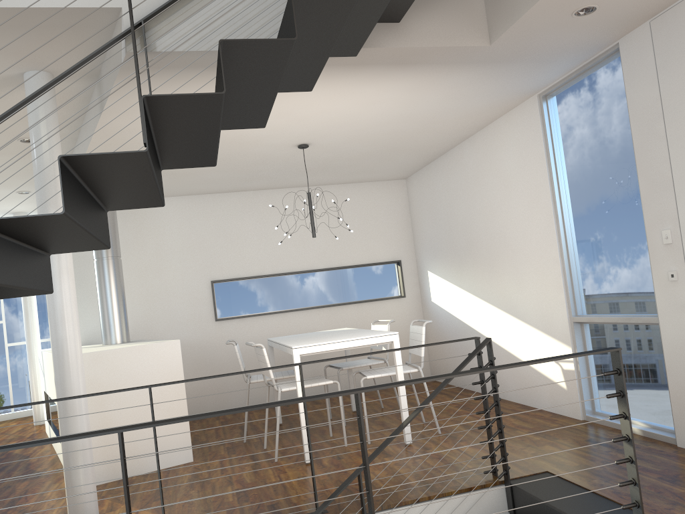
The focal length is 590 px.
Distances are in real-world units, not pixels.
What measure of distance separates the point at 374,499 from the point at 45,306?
632 centimetres

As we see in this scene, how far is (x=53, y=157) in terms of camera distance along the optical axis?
319 centimetres

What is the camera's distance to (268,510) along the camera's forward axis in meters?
2.92

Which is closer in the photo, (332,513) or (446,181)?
(332,513)

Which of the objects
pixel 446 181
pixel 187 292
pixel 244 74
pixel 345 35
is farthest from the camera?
pixel 187 292

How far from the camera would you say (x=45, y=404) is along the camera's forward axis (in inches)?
227

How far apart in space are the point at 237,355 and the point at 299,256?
1.86 metres

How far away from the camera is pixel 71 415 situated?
122 inches

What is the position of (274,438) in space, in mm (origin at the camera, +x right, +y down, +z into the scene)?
(-516, 1257, 4507)

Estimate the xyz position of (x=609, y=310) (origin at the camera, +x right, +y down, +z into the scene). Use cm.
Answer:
(163, 23, 363)

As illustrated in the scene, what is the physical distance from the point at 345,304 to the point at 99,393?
382 centimetres

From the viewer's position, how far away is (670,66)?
2901 millimetres

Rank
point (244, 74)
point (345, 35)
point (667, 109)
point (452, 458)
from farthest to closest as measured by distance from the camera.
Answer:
point (452, 458)
point (667, 109)
point (345, 35)
point (244, 74)

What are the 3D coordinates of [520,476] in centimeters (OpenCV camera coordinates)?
(89, 102, 297)

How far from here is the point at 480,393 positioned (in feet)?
17.2

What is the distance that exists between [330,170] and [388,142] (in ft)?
3.06

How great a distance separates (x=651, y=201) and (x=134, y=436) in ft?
11.2

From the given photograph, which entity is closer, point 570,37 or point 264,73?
point 264,73

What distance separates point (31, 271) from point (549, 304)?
127 inches

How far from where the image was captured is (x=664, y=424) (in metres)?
3.33

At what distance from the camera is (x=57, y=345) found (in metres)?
3.12

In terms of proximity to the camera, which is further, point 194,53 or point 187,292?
point 187,292

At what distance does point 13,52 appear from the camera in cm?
295
